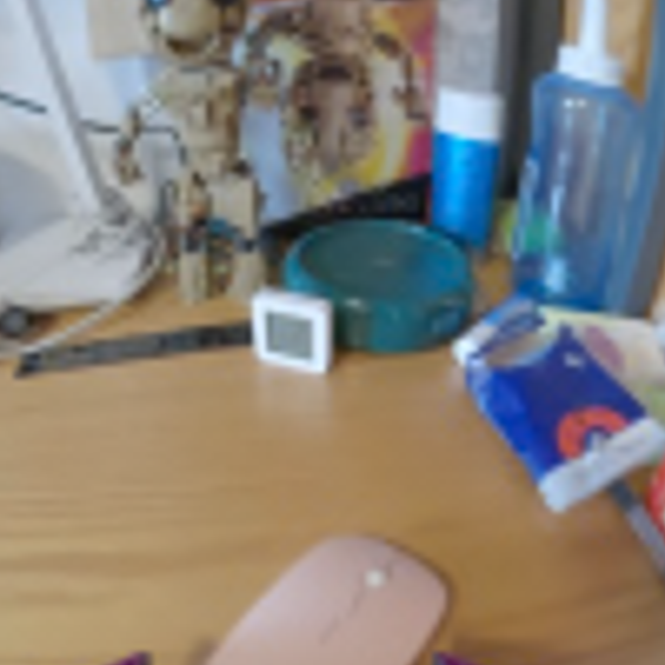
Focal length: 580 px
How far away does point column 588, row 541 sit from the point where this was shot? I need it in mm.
273
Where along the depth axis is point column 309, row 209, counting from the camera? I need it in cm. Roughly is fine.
51
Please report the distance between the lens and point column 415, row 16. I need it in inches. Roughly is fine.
17
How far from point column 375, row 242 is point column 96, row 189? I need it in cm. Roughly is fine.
24
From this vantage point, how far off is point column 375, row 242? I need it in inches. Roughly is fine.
18
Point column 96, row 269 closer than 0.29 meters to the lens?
No
